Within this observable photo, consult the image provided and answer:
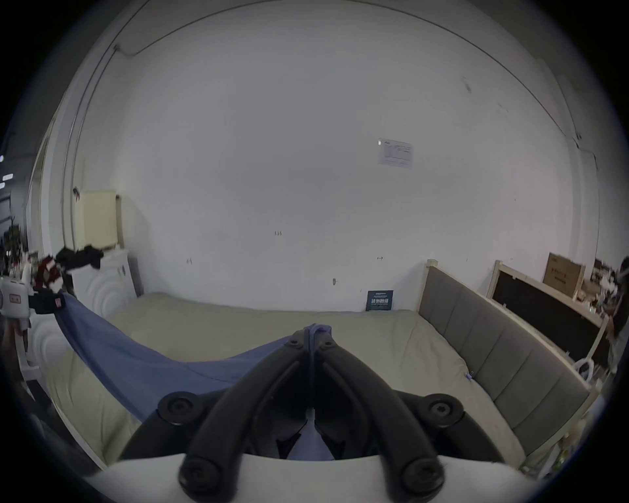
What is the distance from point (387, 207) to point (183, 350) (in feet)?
4.271

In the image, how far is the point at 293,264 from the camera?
1.086 meters

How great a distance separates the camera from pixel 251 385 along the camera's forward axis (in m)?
0.056

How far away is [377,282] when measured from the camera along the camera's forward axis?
43.97 inches

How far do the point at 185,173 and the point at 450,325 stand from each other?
1763 millimetres

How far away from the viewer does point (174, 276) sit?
110.8 cm

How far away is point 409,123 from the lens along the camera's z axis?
881mm

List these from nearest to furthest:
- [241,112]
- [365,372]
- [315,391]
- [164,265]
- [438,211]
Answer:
[365,372] < [315,391] < [241,112] < [438,211] < [164,265]

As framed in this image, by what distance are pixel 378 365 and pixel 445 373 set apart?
0.294 meters

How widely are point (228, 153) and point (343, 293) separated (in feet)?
3.635

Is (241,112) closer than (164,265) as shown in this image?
Yes

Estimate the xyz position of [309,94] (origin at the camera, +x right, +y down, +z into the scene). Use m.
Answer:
(-0.031, -0.932, 0.847)

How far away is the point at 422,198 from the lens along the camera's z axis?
0.994m

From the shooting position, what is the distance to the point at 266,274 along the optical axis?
1099 millimetres

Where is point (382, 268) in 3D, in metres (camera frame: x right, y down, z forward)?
(0.420, 0.100, 1.096)

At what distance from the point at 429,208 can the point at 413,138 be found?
1.473 ft

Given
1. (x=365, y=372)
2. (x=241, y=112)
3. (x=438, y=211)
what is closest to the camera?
(x=365, y=372)

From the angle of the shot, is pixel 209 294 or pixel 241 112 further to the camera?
pixel 209 294

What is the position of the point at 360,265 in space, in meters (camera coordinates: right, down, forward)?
(0.275, 0.081, 1.091)

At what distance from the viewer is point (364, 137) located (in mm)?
915

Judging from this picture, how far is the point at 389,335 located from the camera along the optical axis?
85.0 centimetres

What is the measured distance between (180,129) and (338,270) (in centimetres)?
144.4

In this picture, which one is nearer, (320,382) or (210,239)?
(320,382)
